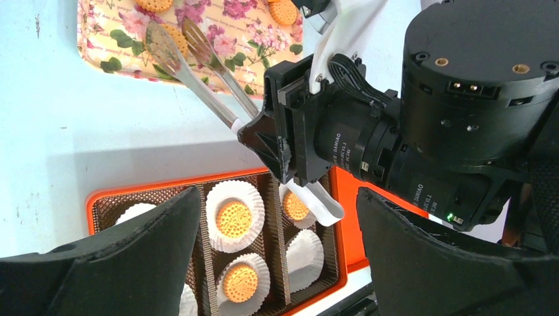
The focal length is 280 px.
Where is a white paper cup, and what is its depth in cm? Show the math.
Location: (305, 249)
Edges: (302, 230), (308, 286)
Apparent span = √((308 − 302)² + (286 − 230)²) = 56 px
True span ≈ 8.8 cm
Depth = focal length × true span ÷ apparent span = 280 × 8.8 ÷ 56 = 44.0 cm
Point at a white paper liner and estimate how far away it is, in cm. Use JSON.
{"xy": [231, 190], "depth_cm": 37.4}
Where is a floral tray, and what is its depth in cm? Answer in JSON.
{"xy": [253, 43], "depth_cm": 41.7}
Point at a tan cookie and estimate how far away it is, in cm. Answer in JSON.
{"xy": [241, 278], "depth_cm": 37.8}
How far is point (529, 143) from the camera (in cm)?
11.4
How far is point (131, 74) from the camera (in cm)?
31.4
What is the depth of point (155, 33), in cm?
32.9
